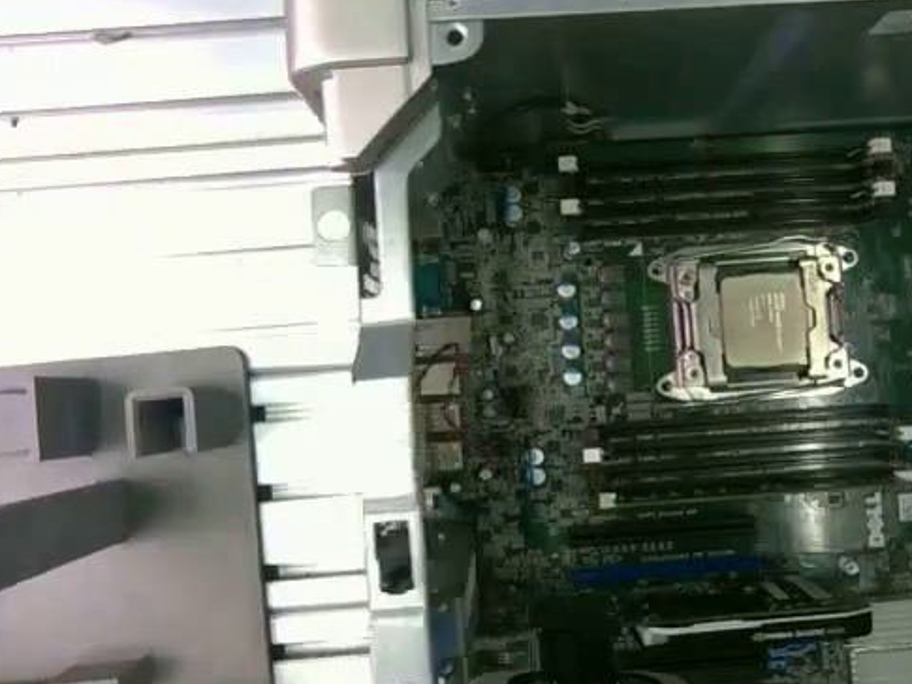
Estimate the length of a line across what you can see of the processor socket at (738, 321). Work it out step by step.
True span ~ 8.1 cm
Edges: (672, 327), (839, 313)
Apparent span = sqrt((839 - 672)**2 + (327 - 313)**2) = 168 px
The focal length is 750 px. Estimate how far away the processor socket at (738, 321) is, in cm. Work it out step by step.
Depth = focal length * true span / apparent span = 750 * 8.1 / 168 = 36.2 cm
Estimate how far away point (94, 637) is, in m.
0.358
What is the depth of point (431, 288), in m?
0.351
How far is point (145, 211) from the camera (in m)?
0.373
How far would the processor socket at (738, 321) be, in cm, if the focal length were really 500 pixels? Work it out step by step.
Depth = focal length * true span / apparent span = 500 * 8.1 / 168 = 24.1 cm
